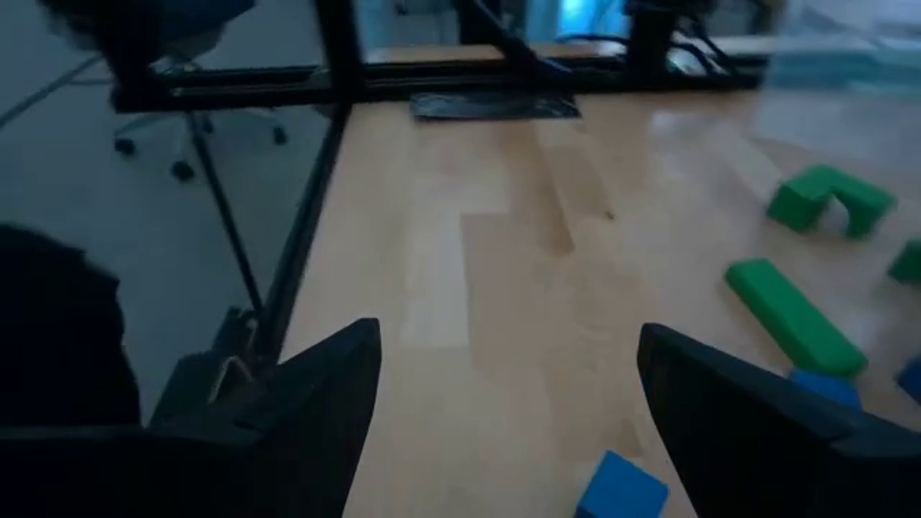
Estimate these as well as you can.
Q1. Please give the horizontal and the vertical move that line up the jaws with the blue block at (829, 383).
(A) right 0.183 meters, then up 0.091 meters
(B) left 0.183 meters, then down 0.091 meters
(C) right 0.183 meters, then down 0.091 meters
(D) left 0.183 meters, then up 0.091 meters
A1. (C) right 0.183 meters, then down 0.091 meters

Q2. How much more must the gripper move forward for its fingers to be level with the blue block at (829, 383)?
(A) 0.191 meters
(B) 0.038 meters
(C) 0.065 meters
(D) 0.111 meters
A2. (D) 0.111 meters

